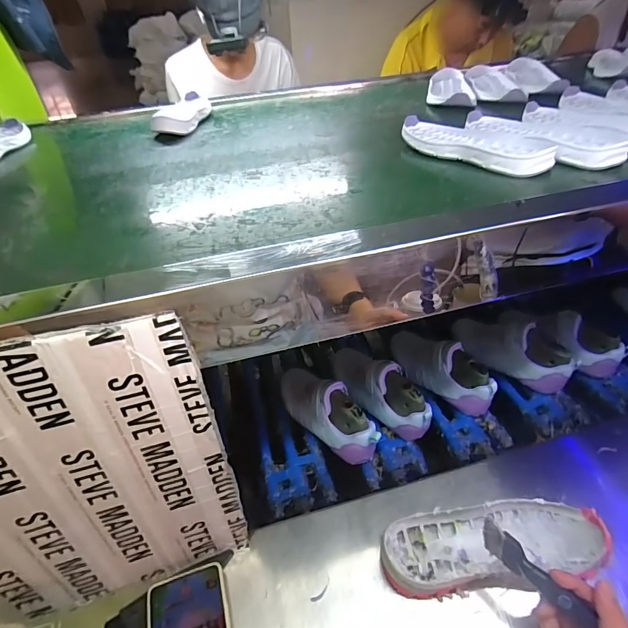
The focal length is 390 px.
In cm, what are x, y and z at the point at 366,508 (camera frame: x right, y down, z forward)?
(6.8, 25.0, 49.8)

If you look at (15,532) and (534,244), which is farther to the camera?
(534,244)

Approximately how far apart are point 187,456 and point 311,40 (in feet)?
6.364

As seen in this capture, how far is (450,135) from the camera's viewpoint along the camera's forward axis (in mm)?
546

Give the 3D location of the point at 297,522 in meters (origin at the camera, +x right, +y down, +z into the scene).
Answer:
(-0.021, 0.262, 0.487)

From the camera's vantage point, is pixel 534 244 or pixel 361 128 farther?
pixel 534 244

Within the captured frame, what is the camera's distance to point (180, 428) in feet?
1.152

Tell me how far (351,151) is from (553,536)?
0.541 metres

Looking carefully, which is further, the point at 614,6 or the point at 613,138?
the point at 614,6

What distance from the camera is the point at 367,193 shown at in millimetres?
430

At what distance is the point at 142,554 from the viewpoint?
0.424m

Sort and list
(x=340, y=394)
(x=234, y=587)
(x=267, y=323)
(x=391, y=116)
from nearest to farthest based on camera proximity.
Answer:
(x=234, y=587)
(x=340, y=394)
(x=391, y=116)
(x=267, y=323)

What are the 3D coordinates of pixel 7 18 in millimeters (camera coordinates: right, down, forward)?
(-677, -654, 856)

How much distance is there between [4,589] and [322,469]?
1.243 feet

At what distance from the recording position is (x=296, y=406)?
629 millimetres

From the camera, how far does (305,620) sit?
41.0 centimetres

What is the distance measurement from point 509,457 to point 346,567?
0.870ft

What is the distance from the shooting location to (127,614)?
1.372ft

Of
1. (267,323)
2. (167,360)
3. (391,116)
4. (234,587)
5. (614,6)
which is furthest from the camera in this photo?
(614,6)

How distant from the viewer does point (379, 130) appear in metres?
0.601

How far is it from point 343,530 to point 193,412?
267 millimetres

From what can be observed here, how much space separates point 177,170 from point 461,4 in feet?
4.044

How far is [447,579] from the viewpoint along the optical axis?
1.326ft
